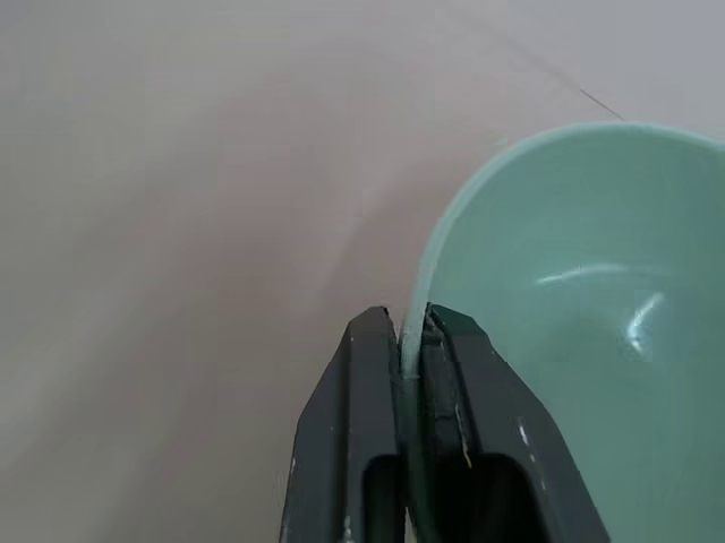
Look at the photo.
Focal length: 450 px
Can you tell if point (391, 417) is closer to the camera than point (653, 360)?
Yes.
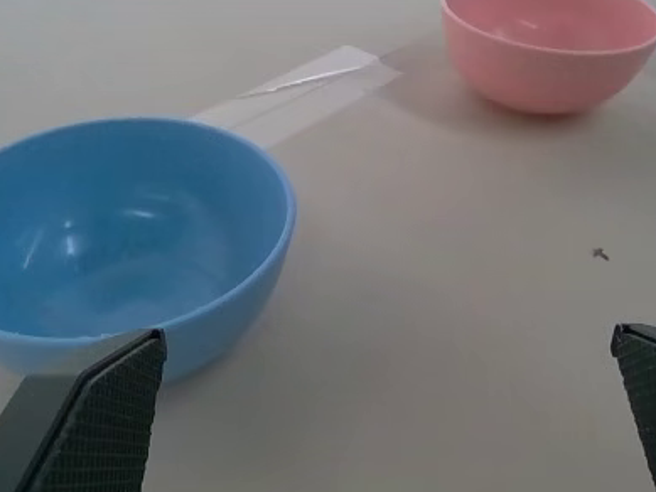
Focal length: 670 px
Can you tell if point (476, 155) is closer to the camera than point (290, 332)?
No.
